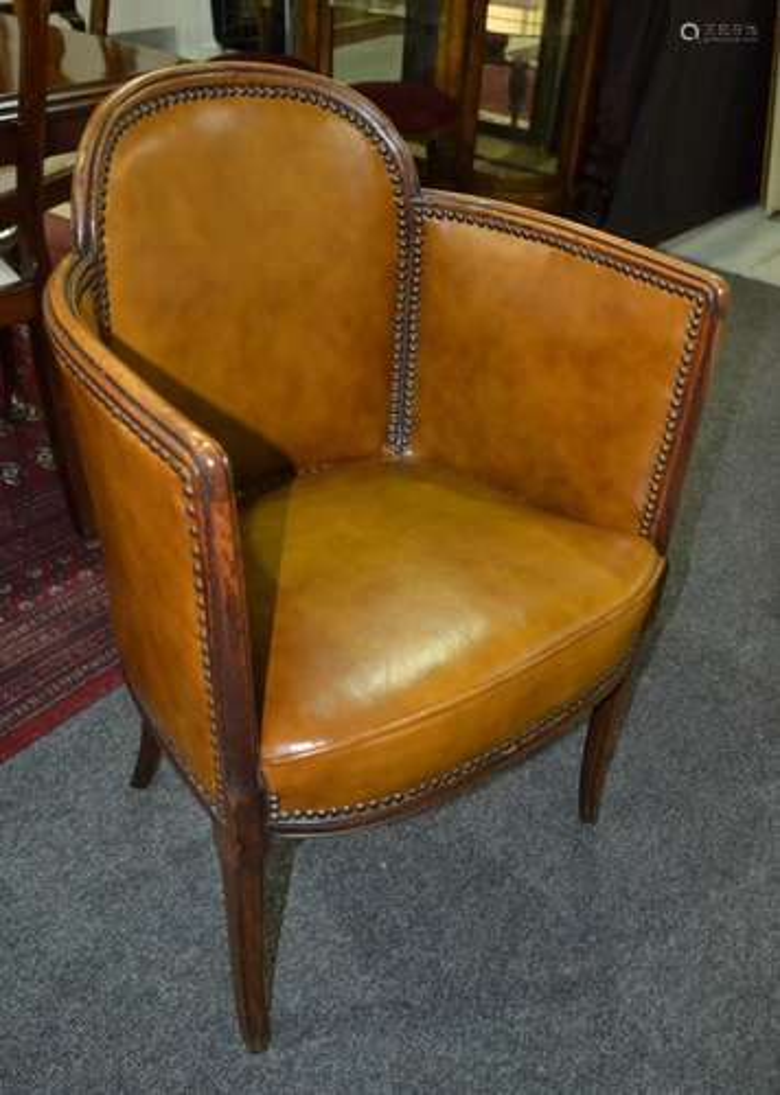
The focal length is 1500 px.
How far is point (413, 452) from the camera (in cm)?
179.6
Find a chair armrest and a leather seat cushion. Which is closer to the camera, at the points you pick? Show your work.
Chair armrest: at (161, 548), depth: about 127.1 cm
Leather seat cushion: at (421, 623), depth: about 144.8 cm
Compare the depths: 127.1 < 144.8
Closer: chair armrest
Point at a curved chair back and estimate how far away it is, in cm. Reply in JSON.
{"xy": [253, 257], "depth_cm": 157.6}
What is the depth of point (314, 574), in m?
1.501
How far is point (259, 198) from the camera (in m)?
1.567
